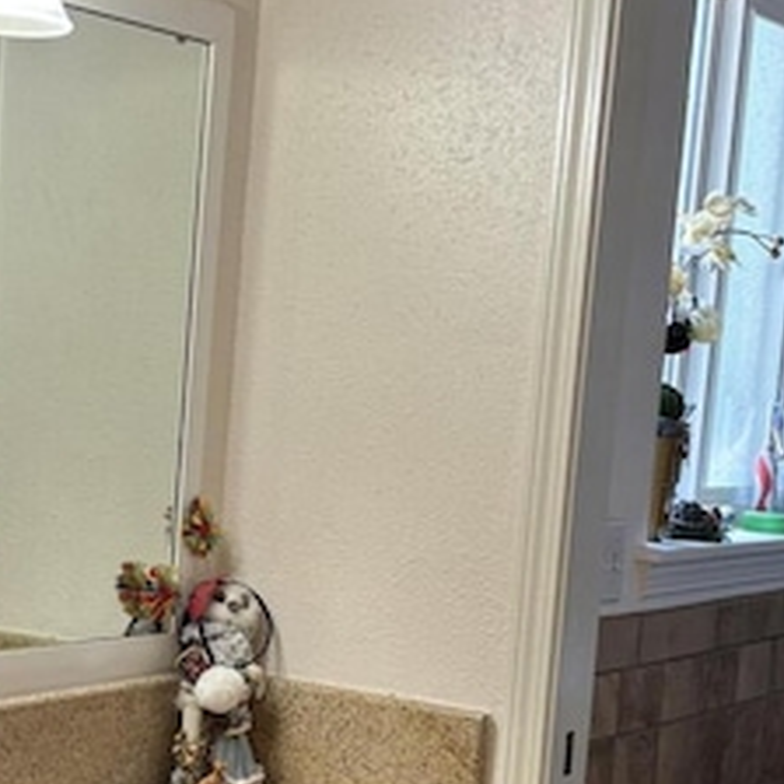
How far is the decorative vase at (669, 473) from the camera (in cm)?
347.3
